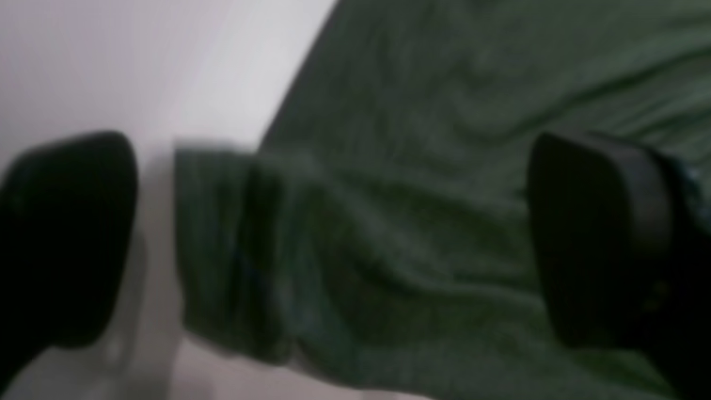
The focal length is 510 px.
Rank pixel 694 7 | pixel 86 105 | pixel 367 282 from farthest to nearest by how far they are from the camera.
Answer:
pixel 694 7, pixel 367 282, pixel 86 105

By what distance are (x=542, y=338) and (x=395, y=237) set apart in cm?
10.0

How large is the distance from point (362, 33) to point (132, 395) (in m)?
0.163

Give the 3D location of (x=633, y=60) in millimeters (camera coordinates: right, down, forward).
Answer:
(154, -77, 284)

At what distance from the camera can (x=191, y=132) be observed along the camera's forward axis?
18.1 cm

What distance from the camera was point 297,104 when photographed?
0.199 metres

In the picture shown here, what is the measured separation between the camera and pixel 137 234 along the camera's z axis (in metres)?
0.175

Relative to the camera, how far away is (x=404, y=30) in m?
0.218

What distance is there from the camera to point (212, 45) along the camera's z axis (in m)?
0.182

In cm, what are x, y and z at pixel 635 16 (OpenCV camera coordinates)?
(15.5, -10.2, 28.5)

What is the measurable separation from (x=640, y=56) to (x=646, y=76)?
0.039 ft

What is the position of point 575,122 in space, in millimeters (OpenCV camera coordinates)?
(114, -40, 267)

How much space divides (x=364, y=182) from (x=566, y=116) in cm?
12.1

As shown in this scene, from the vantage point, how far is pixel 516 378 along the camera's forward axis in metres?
0.256

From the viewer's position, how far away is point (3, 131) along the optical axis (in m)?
0.155

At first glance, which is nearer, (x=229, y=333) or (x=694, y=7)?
(x=229, y=333)

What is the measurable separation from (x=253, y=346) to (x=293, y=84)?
4.03 inches

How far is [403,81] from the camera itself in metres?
0.220

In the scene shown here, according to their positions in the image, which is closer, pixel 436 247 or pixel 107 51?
pixel 107 51

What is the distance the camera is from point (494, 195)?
244 mm

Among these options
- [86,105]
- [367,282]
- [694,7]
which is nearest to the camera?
[86,105]

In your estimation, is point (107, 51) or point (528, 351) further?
point (528, 351)

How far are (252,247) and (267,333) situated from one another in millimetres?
35
